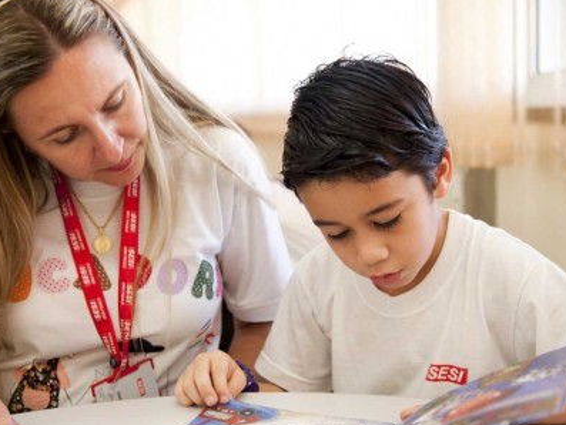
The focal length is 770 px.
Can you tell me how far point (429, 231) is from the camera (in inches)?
38.5

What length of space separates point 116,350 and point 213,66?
106 inches

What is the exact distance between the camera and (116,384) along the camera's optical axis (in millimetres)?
1144

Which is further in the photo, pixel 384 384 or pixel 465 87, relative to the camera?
pixel 465 87

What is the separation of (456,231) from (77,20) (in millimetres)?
594

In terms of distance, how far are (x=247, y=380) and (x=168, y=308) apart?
0.26m

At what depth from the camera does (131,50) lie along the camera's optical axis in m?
1.15

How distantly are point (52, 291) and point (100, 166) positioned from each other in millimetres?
212

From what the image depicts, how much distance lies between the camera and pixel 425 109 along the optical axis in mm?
989

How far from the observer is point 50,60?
1.04 metres

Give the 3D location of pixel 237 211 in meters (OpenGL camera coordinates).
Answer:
(-0.08, 0.00, -1.28)

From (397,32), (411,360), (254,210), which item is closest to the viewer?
(411,360)

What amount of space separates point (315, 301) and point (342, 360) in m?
0.09

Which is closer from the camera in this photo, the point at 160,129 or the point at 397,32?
the point at 160,129

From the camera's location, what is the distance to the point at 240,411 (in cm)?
90

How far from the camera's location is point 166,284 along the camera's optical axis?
119cm

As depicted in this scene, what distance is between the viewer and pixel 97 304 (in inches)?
45.2

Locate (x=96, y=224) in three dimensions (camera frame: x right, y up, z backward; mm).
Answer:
(-296, -19, -1211)

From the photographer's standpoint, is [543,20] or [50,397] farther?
[543,20]

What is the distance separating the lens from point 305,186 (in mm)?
956

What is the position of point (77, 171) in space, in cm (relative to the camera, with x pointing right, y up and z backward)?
(-30, 6, -111)

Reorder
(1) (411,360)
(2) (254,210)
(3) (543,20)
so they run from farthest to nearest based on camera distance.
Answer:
(3) (543,20) → (2) (254,210) → (1) (411,360)

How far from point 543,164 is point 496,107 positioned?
0.65 ft
